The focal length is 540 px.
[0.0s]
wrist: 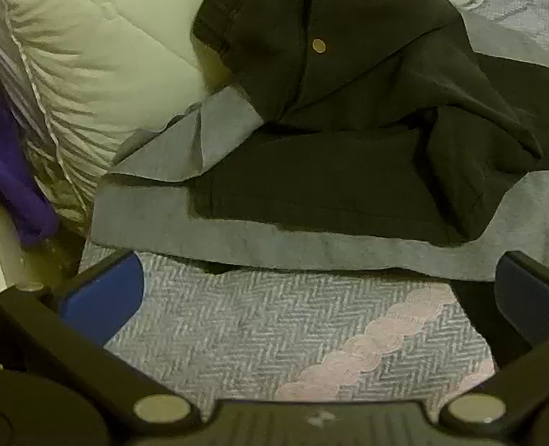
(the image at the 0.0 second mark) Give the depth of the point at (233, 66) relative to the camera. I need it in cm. I'd say 51.3 cm.
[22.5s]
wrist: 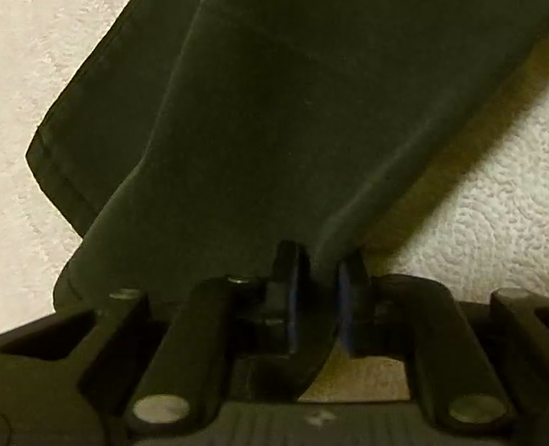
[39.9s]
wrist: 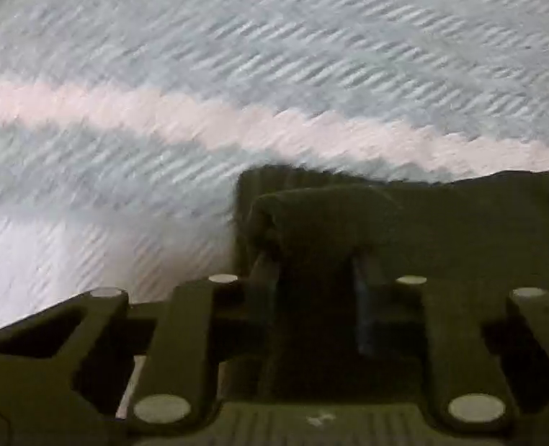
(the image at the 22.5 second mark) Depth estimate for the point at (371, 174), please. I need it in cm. 16.2 cm.
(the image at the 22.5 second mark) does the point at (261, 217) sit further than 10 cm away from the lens Yes.
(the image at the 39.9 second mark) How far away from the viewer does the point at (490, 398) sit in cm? The point at (490, 398) sits about 6.7 cm away.
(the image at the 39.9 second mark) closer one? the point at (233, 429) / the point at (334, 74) The point at (233, 429) is closer.
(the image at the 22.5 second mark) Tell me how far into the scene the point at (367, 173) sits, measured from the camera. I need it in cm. Estimated at 16.2 cm.
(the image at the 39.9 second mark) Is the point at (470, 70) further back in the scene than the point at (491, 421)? Yes.
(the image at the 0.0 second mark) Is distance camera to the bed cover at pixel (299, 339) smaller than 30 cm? No.
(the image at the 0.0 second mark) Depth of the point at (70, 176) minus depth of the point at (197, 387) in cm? 14.7 cm.
